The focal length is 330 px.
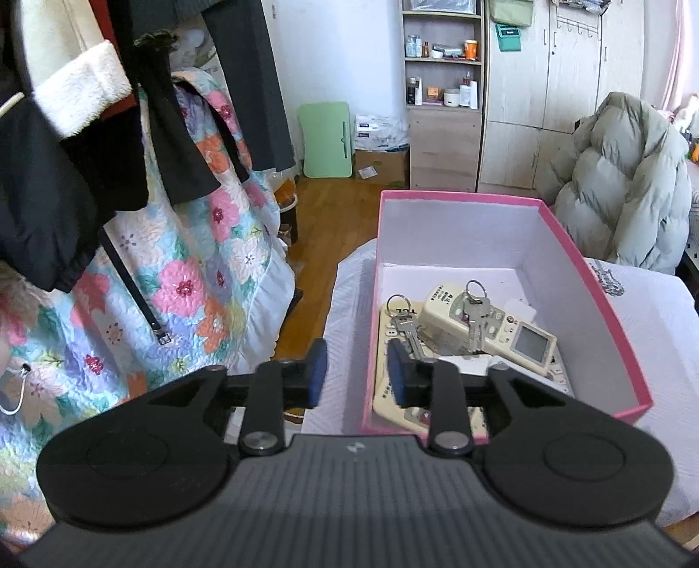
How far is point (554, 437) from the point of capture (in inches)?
2.12

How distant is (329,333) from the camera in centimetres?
35.6

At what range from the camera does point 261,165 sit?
0.93 metres

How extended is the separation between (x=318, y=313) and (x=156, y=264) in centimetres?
82.1

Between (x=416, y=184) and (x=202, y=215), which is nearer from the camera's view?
(x=202, y=215)

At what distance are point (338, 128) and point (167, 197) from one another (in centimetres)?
181.2

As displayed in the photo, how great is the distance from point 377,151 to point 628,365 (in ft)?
7.13

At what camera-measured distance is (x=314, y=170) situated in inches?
99.01

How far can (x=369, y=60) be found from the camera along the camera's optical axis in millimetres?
1896

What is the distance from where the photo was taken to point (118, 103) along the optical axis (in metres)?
0.34

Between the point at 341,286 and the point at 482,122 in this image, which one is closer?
the point at 341,286

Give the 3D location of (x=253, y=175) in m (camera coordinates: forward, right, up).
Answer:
(1.073, -0.350, 0.335)

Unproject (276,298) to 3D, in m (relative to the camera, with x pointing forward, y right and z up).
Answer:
(1.208, -0.291, -0.100)

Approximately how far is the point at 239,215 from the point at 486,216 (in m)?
0.86

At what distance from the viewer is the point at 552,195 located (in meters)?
1.25

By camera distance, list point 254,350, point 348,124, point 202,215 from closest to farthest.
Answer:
point 202,215
point 254,350
point 348,124

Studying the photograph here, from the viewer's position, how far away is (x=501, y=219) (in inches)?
14.69
